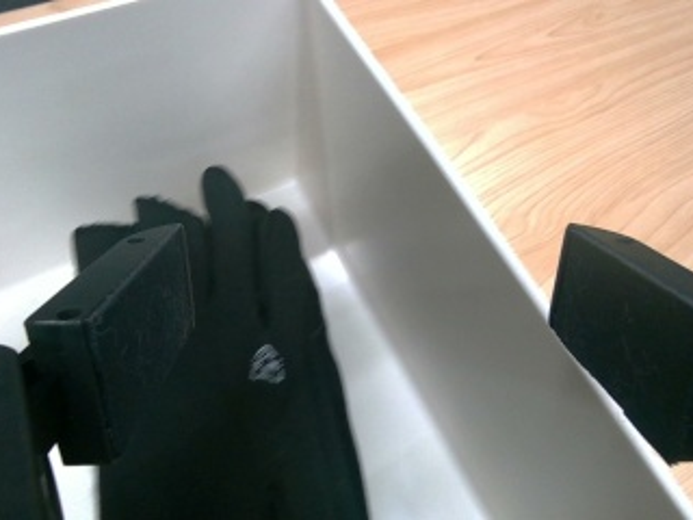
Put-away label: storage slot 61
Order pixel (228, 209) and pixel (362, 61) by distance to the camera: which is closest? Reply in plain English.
It looks like pixel (362, 61) is nearer.
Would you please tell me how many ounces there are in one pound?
16 ounces
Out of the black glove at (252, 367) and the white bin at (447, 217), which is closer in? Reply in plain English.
The white bin is closer to the camera.
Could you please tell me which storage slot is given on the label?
The label gives storage slot 61.
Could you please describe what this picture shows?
A black glove with a small pale mark lies in a white open-topped box, with black gripper jaws in the foreground.
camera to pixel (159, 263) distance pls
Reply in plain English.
Maybe 3.5 inches.
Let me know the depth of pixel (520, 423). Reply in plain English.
That's 6.6 inches.
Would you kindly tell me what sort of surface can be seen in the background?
It is a light brown surface with a wood-grain pattern.
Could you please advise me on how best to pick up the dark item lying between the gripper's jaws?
Pinch a fold of the fabric gently and lift it straight up, keeping clear of the walls around it.
